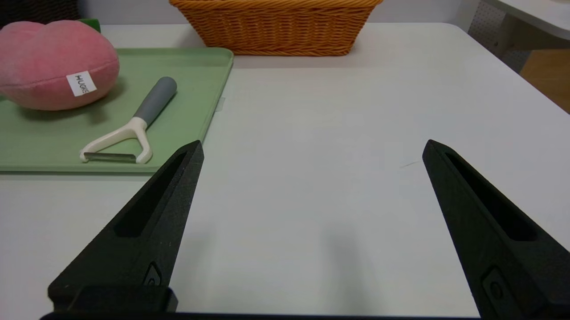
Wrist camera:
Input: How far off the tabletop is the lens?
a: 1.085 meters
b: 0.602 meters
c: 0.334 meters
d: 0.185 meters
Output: d
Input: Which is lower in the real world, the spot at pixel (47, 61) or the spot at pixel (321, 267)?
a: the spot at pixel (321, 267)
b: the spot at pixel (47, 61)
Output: a
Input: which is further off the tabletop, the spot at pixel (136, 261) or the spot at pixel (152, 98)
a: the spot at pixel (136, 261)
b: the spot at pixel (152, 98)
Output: a
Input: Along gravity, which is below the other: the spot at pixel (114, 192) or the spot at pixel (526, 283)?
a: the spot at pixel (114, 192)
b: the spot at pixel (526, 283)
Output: a
